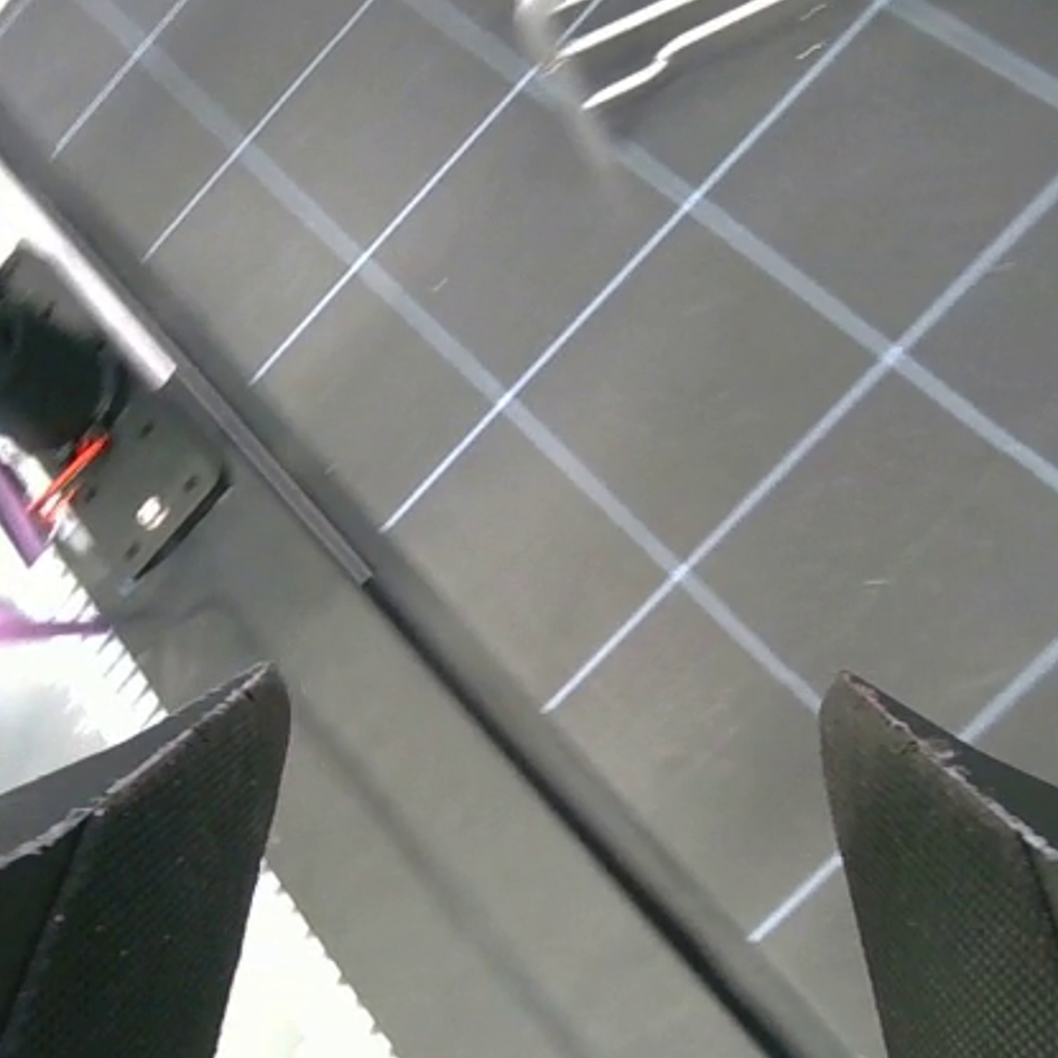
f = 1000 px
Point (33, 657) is 0.0 cm above the work surface.
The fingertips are 20.9 cm off the work surface.
